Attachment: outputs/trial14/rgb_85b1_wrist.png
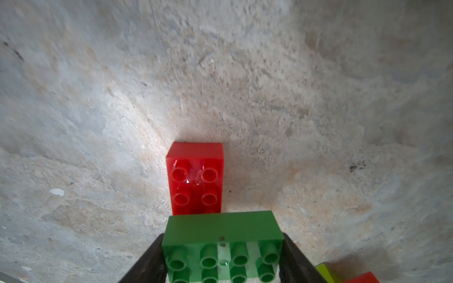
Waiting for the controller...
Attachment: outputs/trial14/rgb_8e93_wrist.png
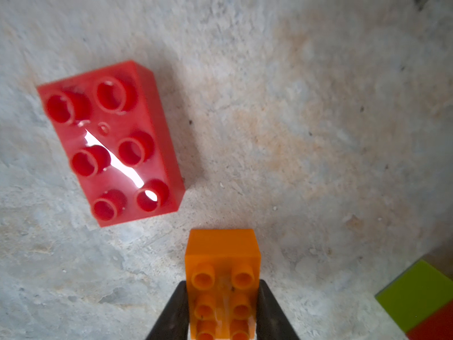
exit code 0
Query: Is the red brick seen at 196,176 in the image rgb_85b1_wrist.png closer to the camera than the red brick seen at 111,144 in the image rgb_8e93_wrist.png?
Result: No
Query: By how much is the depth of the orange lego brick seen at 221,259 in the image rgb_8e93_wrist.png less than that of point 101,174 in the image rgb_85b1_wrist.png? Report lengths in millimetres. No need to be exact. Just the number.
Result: 38
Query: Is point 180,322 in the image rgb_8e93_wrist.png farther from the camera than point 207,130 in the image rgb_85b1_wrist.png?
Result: No
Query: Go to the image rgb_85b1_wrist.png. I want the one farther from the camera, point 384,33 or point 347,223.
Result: point 347,223
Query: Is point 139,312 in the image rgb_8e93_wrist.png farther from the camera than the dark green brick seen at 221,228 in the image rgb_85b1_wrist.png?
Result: Yes
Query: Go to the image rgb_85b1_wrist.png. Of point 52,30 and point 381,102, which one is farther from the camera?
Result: point 381,102
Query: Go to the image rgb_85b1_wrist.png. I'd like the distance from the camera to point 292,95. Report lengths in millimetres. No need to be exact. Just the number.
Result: 97
